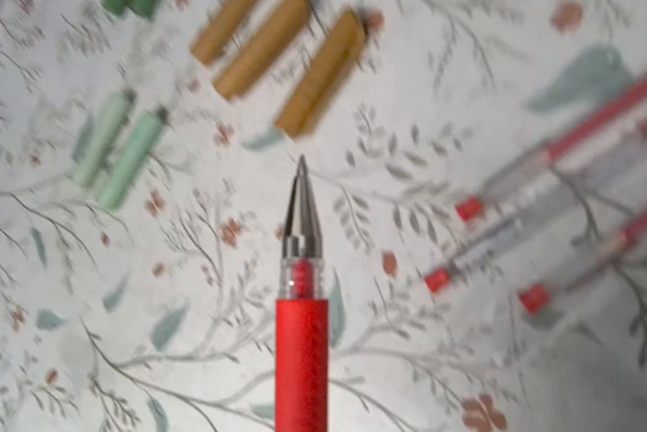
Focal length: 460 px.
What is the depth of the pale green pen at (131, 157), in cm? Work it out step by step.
Real span ≈ 6.3 cm
Opposite edges: (103, 208), (160, 108)
Span in the image = sqrt((160 - 103)^2 + (208 - 108)^2) = 115 px
Depth = focal length * real span / span in the image = 460 * 6.3 / 115 = 25.2 cm
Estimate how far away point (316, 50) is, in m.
0.204
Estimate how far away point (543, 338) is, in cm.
15.6
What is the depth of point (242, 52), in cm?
22.2
